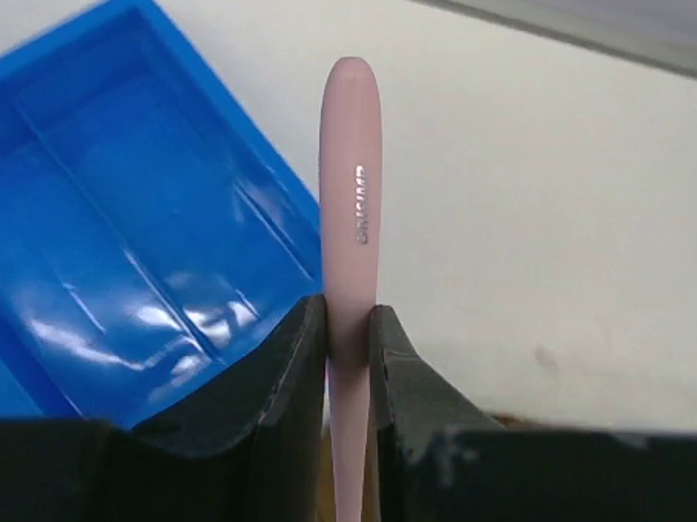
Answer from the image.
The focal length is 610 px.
Would you say pixel column 545, row 172 is behind pixel column 20, row 378, depth-wise, from the camera's view?
=> yes
Could you estimate how far pixel column 536, row 277 is from the camera?
=> 44.6 cm
How far into the scene is pixel column 266, row 194, counting from the camera?
=> 39.2 cm
Depth reading at pixel column 341, row 31?
=> 44.5 cm
